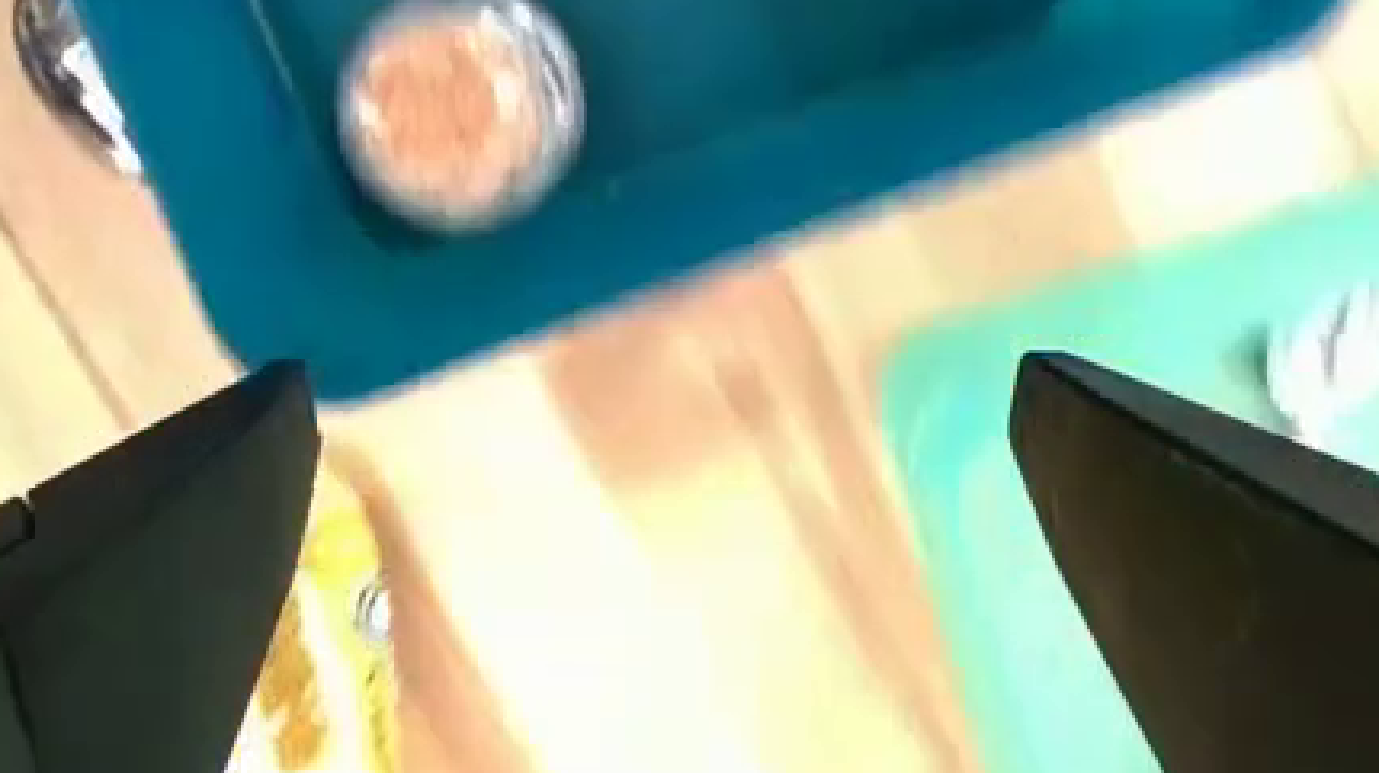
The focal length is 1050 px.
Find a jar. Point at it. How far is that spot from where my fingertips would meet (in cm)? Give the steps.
Where the fingertips would meet: at (698, 417), depth ≈ 10.9 cm
Jar: at (463, 101), depth ≈ 16.2 cm
Ahead = object depth - fingertip depth = 16.2 - 10.9 = 5.3 cm
Right of the fingertips ≈ -3.1 cm
Down from the fingertips ≈ -4.0 cm
Distance = sqrt(ahead^2 + right^2 + down^2) = sqrt(5.3^2 + (-3.1)^2 + (-4.0)^2) = 7.3 cm
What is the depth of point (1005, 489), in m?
0.237
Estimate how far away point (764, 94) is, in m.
0.222
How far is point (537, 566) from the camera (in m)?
0.240
